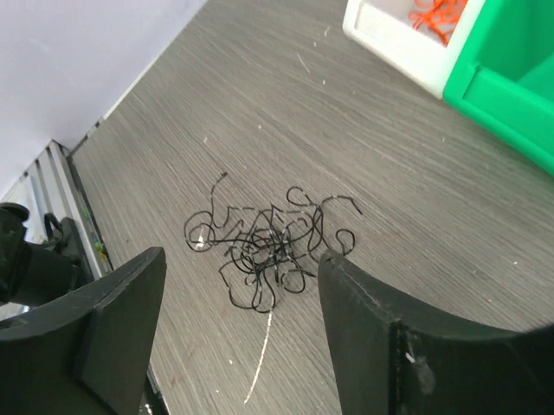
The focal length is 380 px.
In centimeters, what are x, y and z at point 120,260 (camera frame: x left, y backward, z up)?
(17.0, -39.3, -5.8)

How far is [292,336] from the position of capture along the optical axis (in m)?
0.266

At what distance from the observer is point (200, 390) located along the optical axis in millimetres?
282

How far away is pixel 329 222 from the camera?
290 millimetres

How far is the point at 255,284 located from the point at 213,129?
190 millimetres

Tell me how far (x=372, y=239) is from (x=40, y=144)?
1.926ft

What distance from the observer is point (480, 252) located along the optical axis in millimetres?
233

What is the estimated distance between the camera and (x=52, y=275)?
36.8 cm

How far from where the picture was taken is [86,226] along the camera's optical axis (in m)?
0.459

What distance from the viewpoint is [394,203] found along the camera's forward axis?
0.892 ft

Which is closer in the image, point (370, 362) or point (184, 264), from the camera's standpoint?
point (370, 362)

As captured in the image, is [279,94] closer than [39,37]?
Yes

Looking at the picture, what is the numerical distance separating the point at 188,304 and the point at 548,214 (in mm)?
265

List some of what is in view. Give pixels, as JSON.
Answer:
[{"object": "single white strand", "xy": [260, 362]}]

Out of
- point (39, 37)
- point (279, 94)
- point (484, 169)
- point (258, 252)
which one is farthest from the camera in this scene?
point (39, 37)

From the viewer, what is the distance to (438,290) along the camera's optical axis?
234 millimetres

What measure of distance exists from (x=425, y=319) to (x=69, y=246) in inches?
17.89

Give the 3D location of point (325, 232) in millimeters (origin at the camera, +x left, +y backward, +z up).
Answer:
(-36, -289, -19)
